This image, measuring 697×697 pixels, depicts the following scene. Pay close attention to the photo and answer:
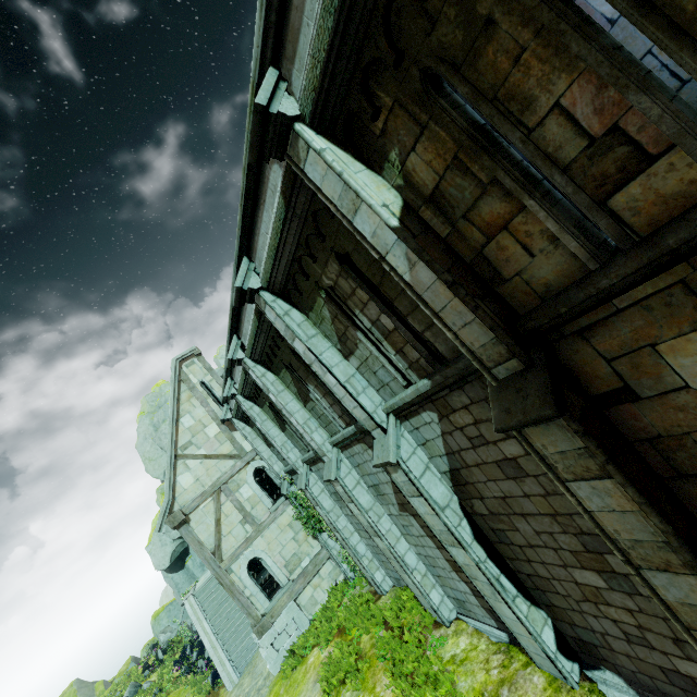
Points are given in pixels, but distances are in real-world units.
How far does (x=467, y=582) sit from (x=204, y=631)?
1762cm

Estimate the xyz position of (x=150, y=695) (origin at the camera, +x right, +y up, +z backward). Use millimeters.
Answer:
(-11875, -20839, -20938)

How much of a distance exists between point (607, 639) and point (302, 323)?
7337mm

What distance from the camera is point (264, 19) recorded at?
3834 millimetres

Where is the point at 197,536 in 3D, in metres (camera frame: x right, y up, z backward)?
(-6.45, -8.03, -14.90)

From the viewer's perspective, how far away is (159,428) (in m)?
30.9

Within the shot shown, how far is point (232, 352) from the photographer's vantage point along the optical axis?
1014cm

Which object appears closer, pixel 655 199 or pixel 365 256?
pixel 655 199

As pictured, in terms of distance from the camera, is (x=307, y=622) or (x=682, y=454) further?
(x=307, y=622)

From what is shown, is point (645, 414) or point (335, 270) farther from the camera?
point (335, 270)

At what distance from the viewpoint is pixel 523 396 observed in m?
3.77

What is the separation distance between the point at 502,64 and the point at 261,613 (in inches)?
727

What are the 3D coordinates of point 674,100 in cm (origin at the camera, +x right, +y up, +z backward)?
(227, 172, -242)

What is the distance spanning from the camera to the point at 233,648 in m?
17.5

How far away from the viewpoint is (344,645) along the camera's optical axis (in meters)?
10.9

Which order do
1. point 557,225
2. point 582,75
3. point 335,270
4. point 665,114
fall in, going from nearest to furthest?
point 665,114
point 582,75
point 557,225
point 335,270

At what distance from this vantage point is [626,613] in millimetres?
4902

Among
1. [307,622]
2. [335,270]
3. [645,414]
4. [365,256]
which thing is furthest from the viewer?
[307,622]

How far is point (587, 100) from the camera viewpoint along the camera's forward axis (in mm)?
2646

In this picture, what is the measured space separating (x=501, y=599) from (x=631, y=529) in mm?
3750

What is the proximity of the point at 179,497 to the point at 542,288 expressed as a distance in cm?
1657

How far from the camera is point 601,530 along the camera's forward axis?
388cm

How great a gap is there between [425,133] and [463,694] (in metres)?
9.71
